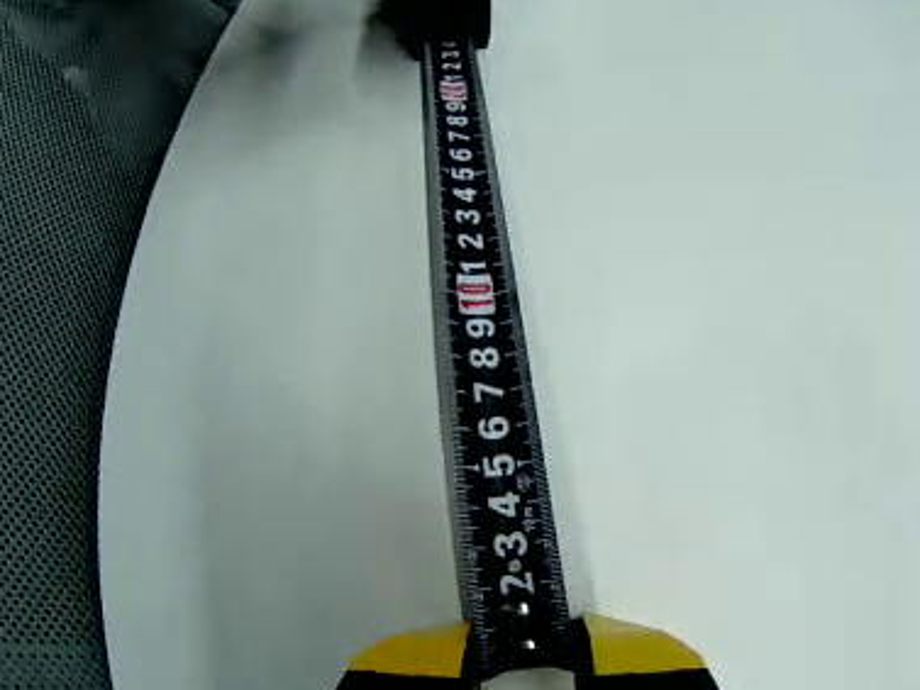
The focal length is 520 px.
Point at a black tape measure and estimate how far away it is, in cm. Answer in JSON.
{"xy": [506, 537], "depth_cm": 12.1}
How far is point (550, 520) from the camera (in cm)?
12.4
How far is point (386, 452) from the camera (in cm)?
14.5
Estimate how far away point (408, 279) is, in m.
0.163
